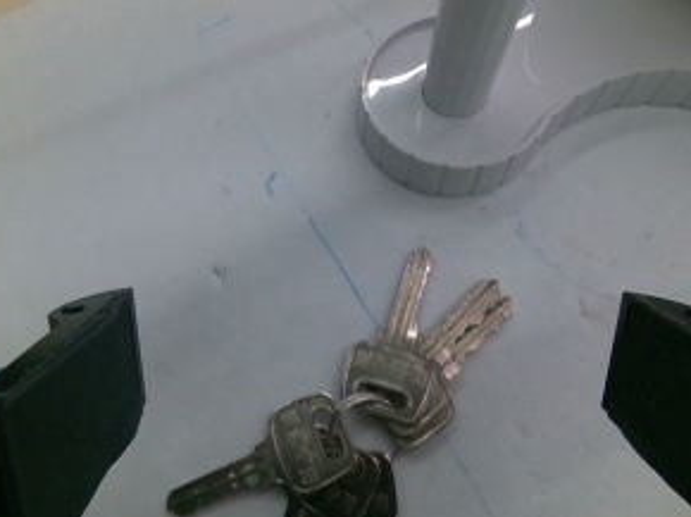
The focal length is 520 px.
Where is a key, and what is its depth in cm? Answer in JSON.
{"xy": [301, 458], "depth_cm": 13.4}
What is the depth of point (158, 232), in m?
0.16
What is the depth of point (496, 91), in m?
0.16
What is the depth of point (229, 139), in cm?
17.0
